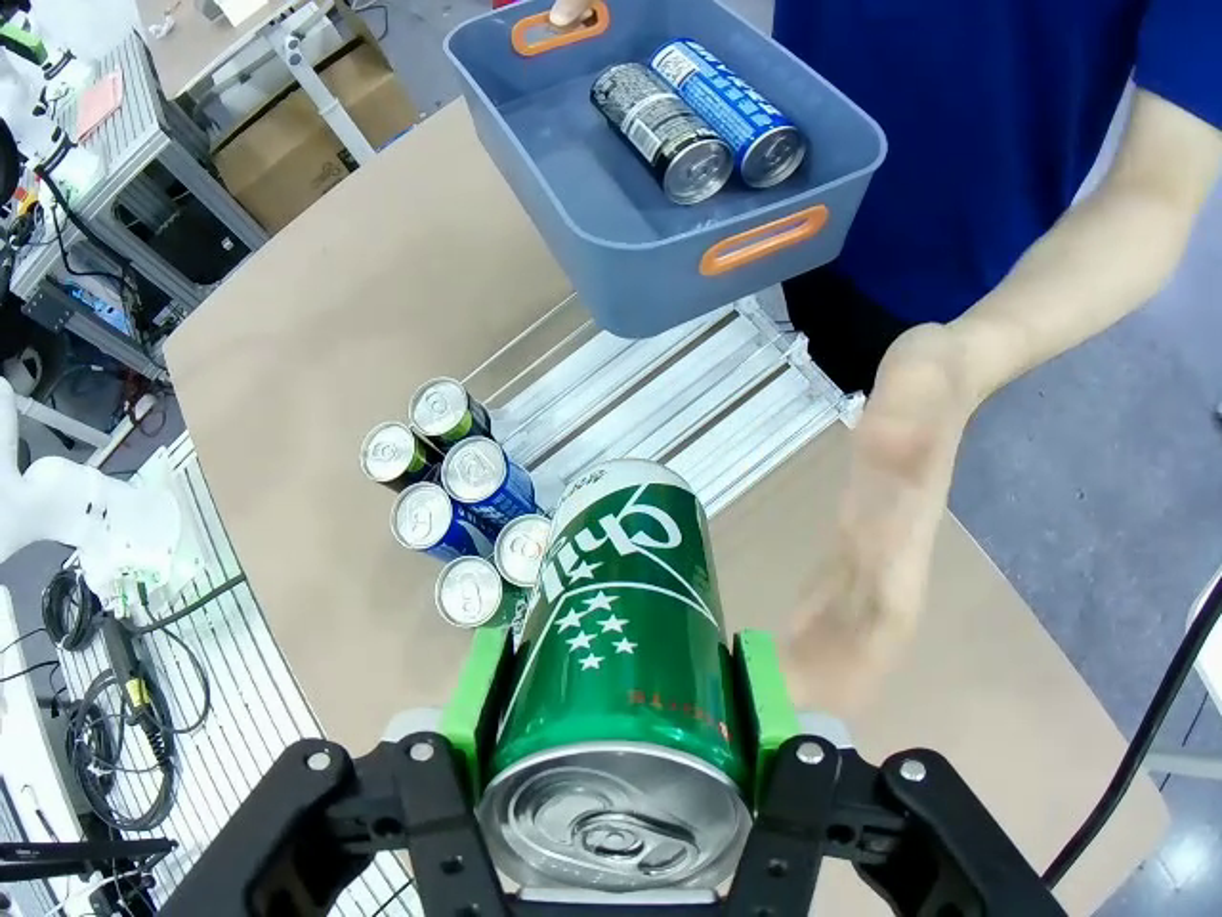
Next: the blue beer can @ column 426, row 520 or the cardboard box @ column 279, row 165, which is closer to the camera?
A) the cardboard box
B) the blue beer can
B

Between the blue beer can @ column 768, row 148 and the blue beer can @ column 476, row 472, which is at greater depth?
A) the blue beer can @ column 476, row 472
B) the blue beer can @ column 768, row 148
A

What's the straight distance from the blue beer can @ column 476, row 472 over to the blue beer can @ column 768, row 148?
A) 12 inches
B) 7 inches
A

